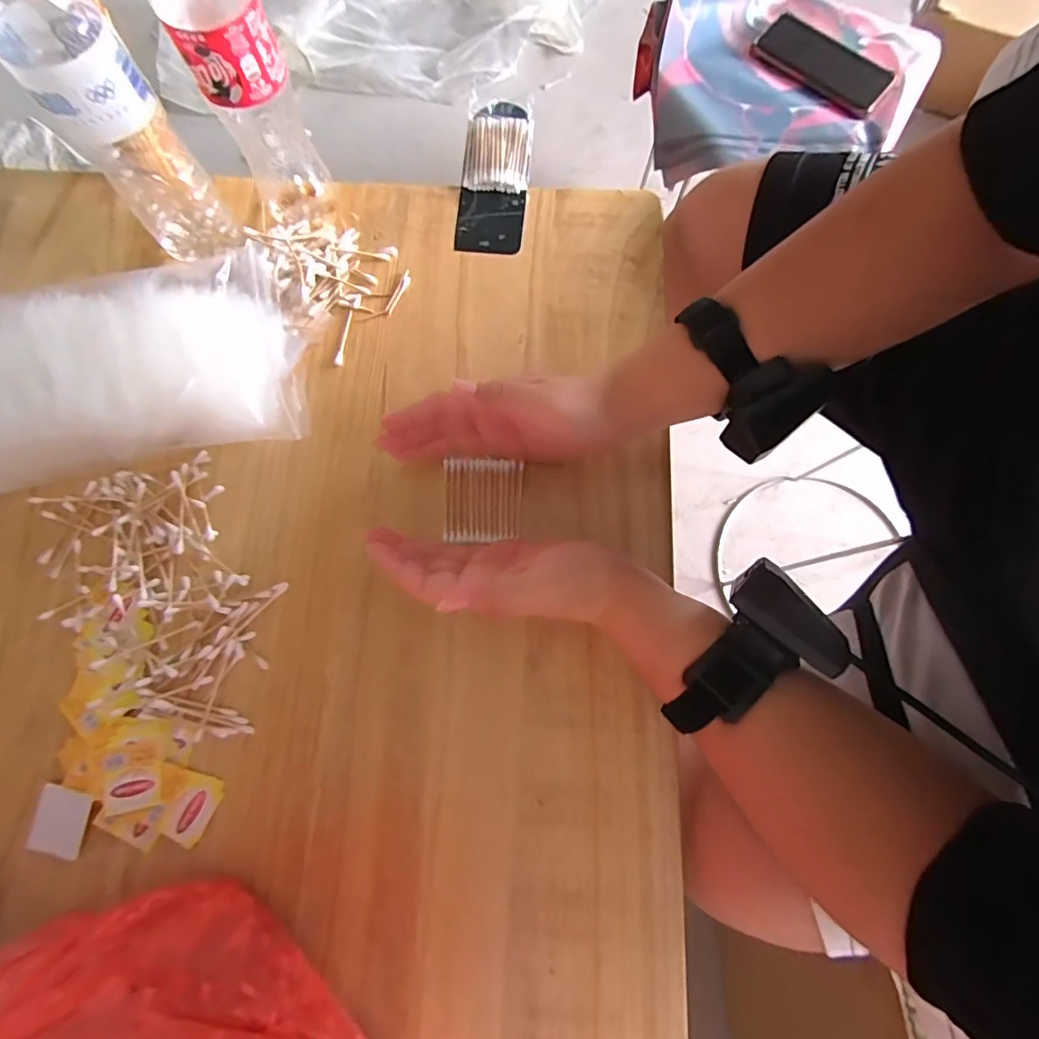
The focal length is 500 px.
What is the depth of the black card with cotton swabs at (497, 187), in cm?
46.8
